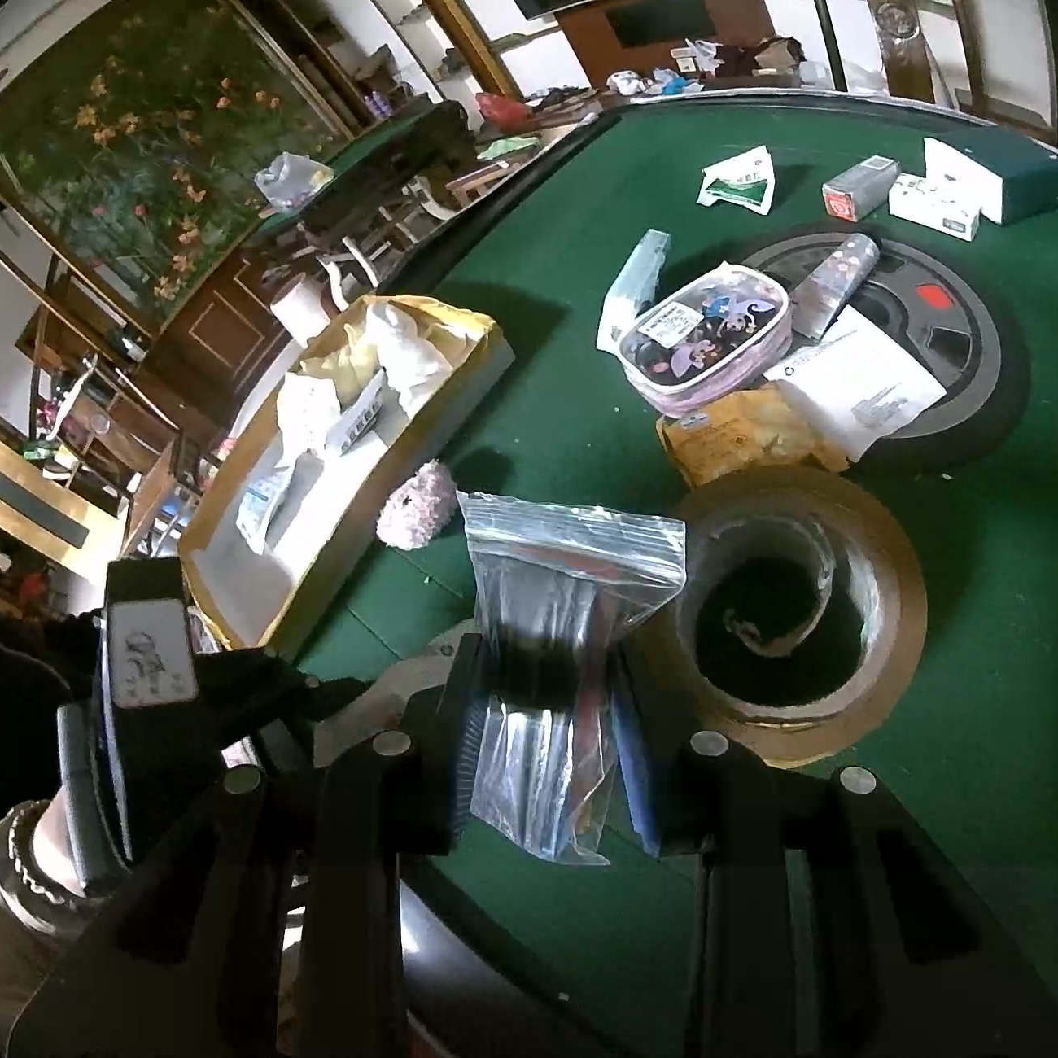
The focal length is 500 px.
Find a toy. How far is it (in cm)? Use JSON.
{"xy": [418, 504], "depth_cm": 28.2}
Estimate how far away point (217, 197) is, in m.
2.02
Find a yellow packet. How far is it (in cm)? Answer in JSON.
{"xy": [739, 439], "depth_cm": 21.2}
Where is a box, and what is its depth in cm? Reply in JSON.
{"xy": [390, 456], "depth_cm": 30.3}
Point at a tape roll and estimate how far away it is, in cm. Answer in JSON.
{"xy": [796, 603], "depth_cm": 19.4}
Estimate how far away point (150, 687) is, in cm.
9.9
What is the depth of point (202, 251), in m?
2.10
